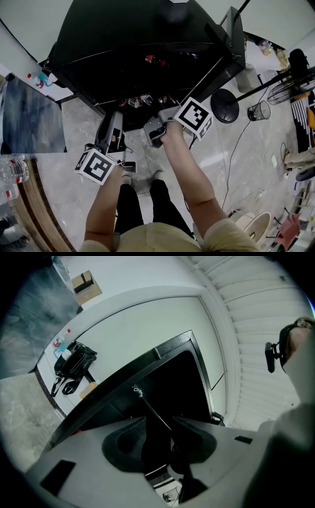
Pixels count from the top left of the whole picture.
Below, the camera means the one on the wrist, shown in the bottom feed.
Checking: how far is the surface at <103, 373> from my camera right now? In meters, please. ~0.613 meters
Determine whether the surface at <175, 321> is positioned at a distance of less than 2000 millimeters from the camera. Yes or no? Yes
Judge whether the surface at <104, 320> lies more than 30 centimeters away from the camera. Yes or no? Yes
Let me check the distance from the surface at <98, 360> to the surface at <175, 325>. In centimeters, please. ~97.0 centimeters
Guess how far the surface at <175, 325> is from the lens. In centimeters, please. ~80.7 centimeters
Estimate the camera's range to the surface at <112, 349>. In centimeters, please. ~61.3 centimeters
